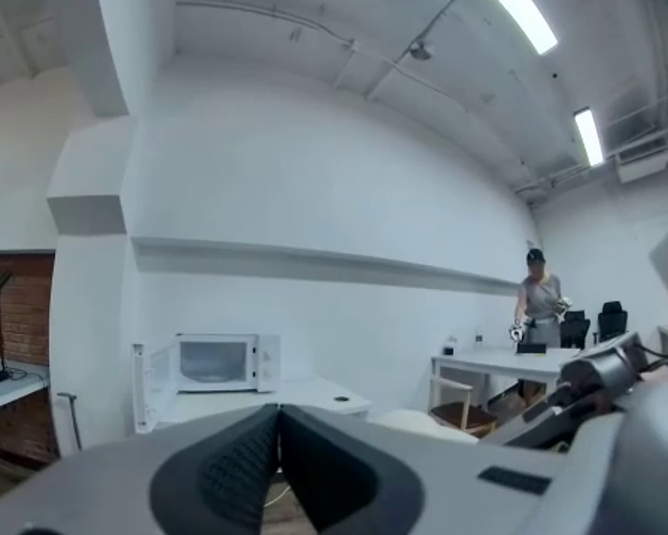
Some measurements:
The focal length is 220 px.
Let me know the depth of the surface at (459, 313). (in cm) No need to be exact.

Looks like 215 cm.

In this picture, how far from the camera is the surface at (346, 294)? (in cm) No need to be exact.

154 cm or so.

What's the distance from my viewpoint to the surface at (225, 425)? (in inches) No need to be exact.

Roughly 3 in.

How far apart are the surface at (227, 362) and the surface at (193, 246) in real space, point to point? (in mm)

I get 673 mm.

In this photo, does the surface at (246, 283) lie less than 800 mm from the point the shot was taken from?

No.

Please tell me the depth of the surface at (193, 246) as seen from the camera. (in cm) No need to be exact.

Looks like 110 cm.

